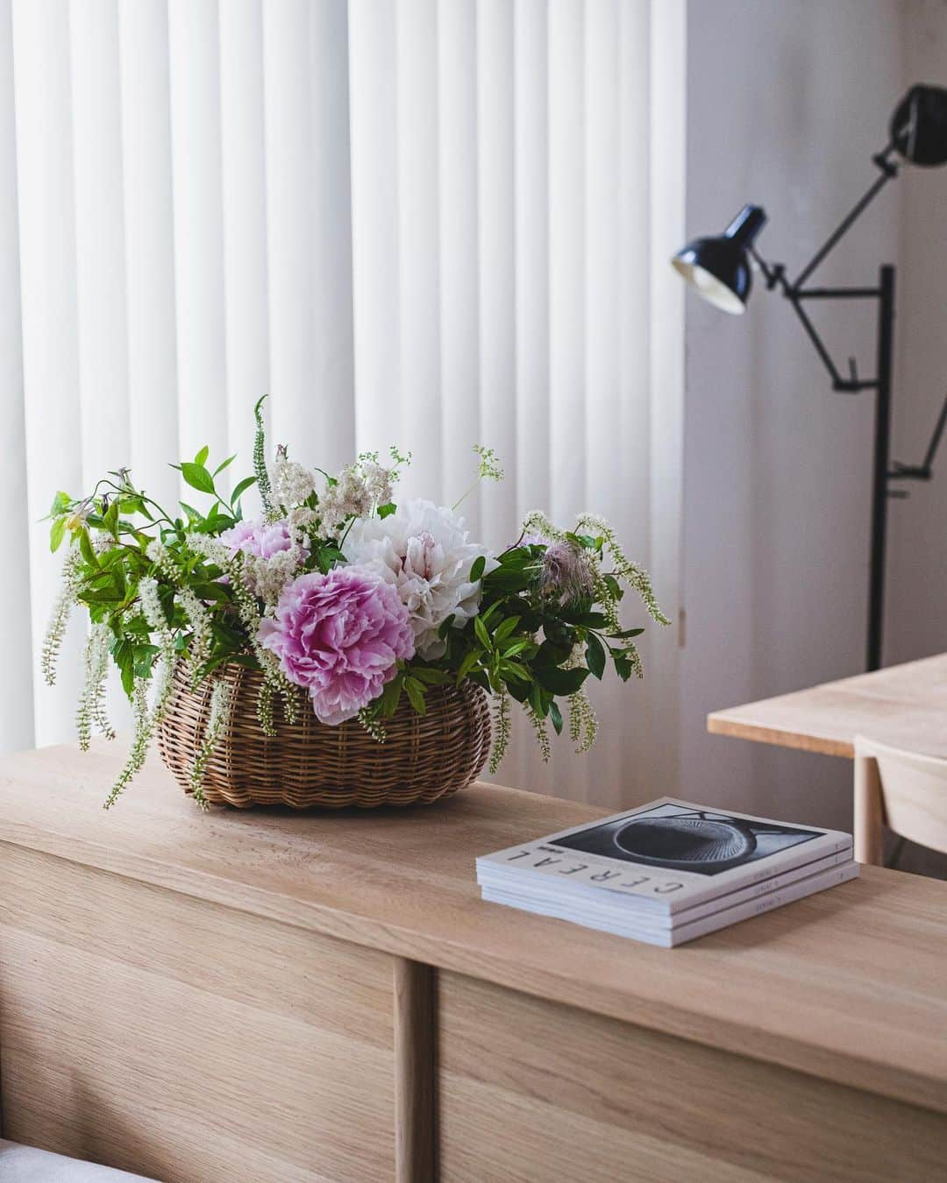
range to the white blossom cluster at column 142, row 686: 6.1 ft
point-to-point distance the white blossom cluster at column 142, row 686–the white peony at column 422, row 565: 0.9 ft
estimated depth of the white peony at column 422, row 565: 5.8 ft
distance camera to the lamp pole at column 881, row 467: 12.5 ft
